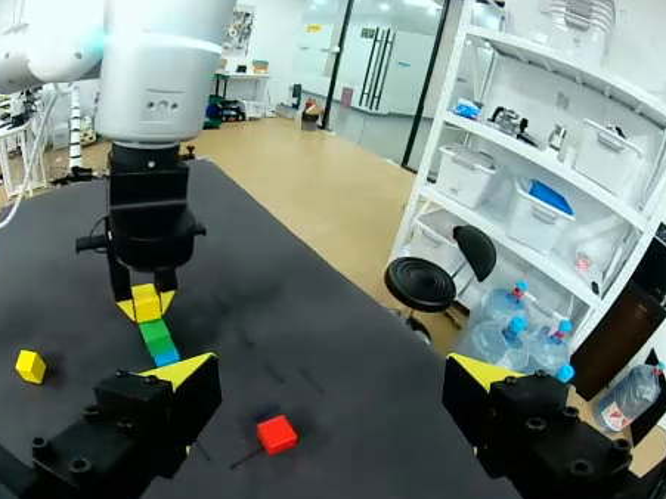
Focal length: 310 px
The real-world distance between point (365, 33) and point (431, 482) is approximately 13.5 ft.
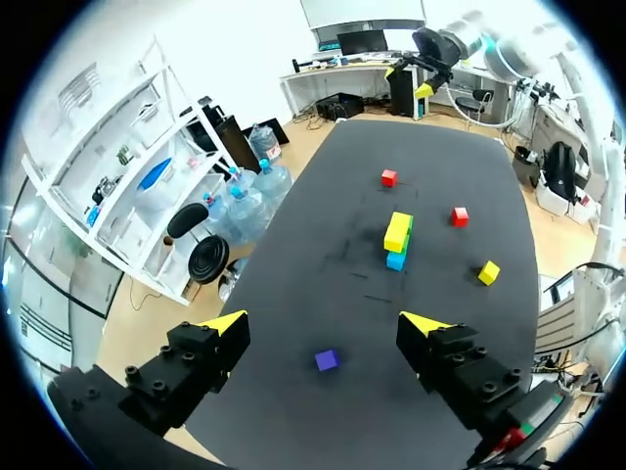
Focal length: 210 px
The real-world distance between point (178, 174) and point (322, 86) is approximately 8.9 ft.
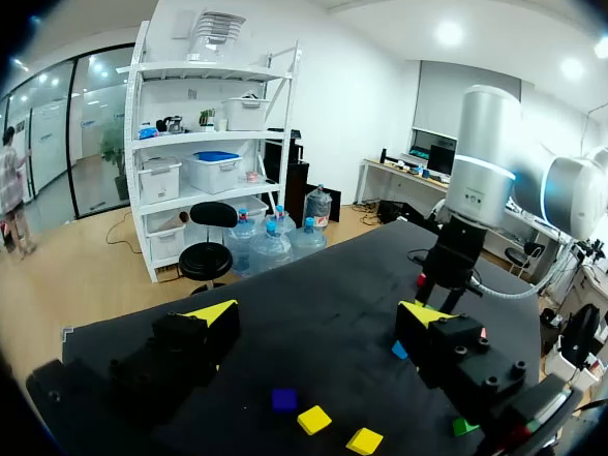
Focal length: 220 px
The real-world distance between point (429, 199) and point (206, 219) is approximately 9.1 ft.
